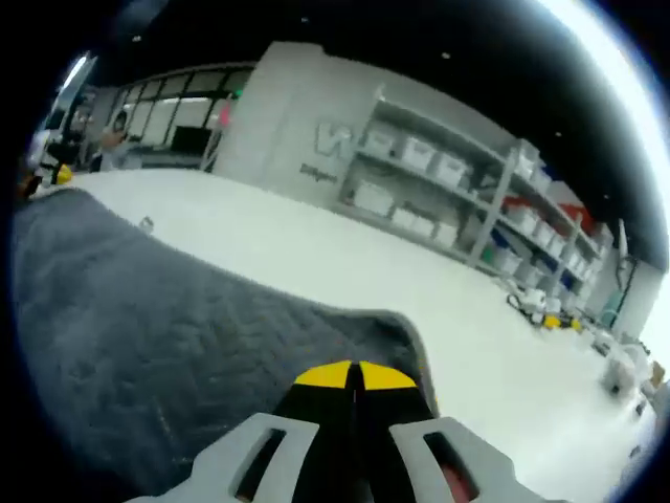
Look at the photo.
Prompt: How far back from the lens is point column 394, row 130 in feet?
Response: Estimated at 7.2 feet.

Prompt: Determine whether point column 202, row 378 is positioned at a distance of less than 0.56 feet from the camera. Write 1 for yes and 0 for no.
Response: 1

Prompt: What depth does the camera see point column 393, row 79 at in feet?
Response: Its depth is about 6.7 feet.

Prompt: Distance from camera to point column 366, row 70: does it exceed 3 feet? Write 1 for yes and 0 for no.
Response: 1

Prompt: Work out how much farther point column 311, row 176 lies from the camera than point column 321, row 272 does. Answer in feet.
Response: 7.0 feet.

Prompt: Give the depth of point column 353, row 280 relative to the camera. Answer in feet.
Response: Maybe 1.1 feet.

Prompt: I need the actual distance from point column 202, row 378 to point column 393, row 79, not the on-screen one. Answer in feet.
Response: About 10.1 feet, straight-line.

